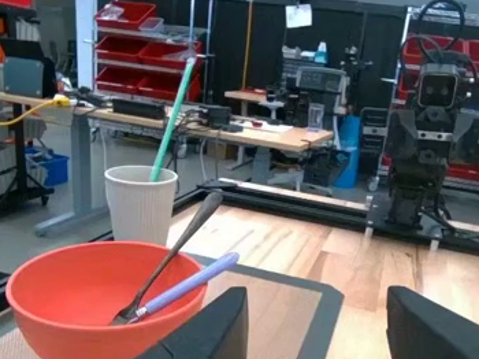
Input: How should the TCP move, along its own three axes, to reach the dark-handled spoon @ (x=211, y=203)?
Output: Move the gripper 8cm left, 7cm down and 32cm forward.
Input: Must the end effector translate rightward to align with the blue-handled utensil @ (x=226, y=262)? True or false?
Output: False.
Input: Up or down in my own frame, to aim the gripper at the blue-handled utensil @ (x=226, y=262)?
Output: Go down.
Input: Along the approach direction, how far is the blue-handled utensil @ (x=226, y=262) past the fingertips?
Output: 24cm along the approach axis.
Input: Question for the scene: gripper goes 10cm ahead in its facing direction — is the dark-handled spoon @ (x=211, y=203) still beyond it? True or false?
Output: True.
